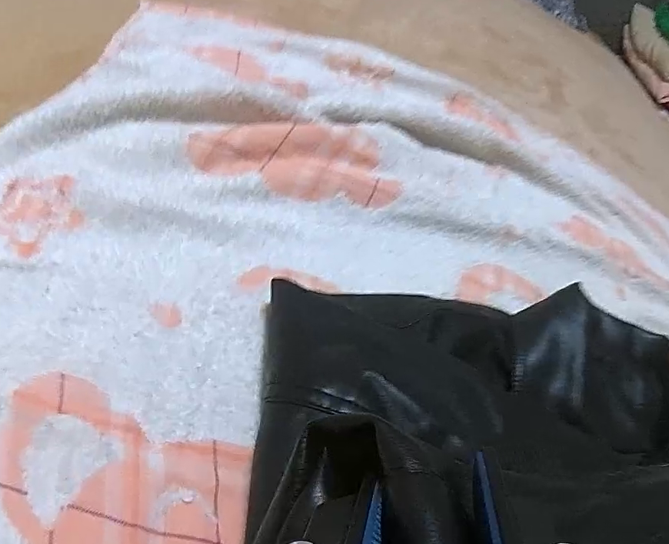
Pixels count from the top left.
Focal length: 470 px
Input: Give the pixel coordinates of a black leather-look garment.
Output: 477,385
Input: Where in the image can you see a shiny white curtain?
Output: Not in view
